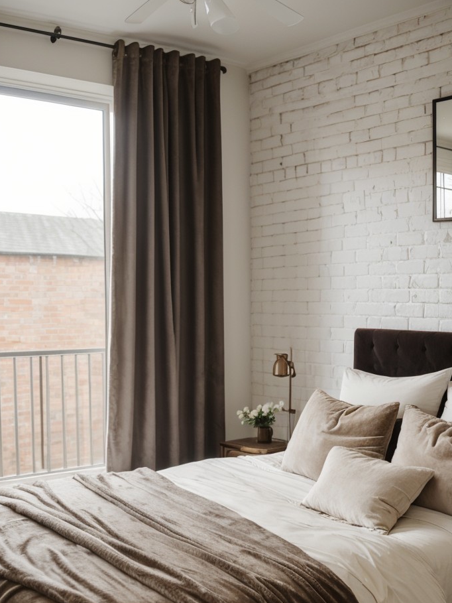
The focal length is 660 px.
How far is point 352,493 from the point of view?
8.31ft

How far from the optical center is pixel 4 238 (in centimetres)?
414

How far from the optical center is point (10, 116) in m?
4.07

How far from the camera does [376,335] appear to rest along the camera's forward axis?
370cm

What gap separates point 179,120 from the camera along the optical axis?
430 centimetres

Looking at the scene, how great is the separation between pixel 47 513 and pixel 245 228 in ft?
9.04

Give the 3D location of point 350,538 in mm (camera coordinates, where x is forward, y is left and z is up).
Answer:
(2306, -440, -833)

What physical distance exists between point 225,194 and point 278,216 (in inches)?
15.9

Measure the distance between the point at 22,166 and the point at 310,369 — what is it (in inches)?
88.6

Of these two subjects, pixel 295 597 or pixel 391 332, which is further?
pixel 391 332

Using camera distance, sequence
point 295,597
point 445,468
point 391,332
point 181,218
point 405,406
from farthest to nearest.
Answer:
point 181,218
point 391,332
point 405,406
point 445,468
point 295,597

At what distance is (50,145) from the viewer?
4240 millimetres

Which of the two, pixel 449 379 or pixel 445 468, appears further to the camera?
pixel 449 379

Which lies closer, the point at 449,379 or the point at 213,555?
the point at 213,555

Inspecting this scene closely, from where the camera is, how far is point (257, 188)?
470 centimetres

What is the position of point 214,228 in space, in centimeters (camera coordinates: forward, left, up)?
(443, 8, 49)

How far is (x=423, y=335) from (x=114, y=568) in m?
2.10

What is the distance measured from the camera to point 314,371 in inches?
168

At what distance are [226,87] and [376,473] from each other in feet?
9.92

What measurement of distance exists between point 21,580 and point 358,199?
113 inches

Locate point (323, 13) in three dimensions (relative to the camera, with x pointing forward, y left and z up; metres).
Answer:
(3.75, -0.55, 1.63)

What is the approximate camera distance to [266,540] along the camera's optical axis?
225 cm

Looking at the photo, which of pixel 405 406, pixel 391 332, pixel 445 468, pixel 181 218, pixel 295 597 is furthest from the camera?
pixel 181 218
